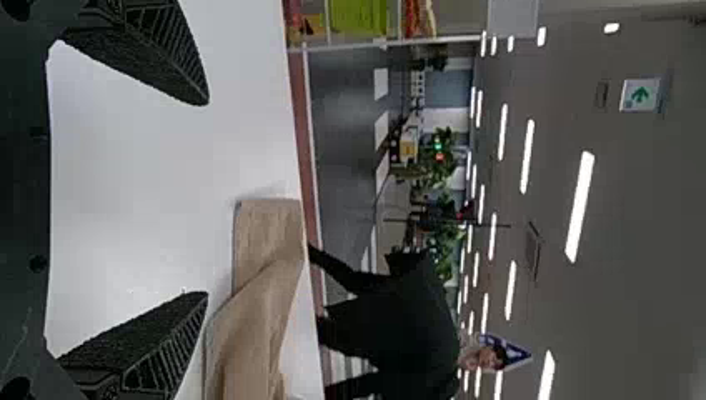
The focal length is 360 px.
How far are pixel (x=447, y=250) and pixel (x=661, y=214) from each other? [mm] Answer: ~7539 millimetres
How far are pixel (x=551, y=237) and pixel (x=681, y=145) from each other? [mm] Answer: ~2654 millimetres
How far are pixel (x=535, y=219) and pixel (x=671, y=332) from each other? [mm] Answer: ~3142 millimetres
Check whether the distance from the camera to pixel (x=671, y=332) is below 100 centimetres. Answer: No
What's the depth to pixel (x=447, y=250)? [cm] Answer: ~1007.8 centimetres
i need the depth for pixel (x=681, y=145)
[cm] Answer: ~246.0 centimetres
